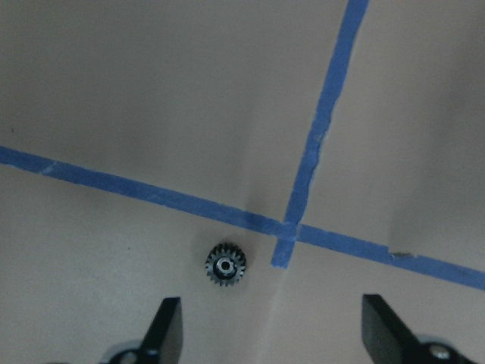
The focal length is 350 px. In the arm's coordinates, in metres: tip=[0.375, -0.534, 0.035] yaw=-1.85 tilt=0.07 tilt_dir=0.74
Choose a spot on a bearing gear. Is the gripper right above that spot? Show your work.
Bearing gear: at (226, 259)
Going straight down, the gripper lands at: (269, 278)
Gap right in the picture: about -0.024 m
Gap up in the picture: about 0.013 m
Picture right, in the arm's axes = (cos(yaw), sin(yaw)) = (cos(-1.85), sin(-1.85)) = (-0.276, -0.961)
Picture up, in the arm's axes = (-sin(yaw), cos(yaw)) = (0.961, -0.276)
Move = gap right * picture right + gap up * picture up = -0.024 * (-0.276, -0.961) + 0.013 * (0.961, -0.276) = (0.019, 0.019) m
Goal = tip + move = (0.375, -0.534) + (0.019, 0.019) = (0.394, -0.515) m
Distance to move = sqrt(0.019^2 + 0.019^2) = 0.027 m
Lined up (within 0.02 m)? 0.027 >= 0.02, so no
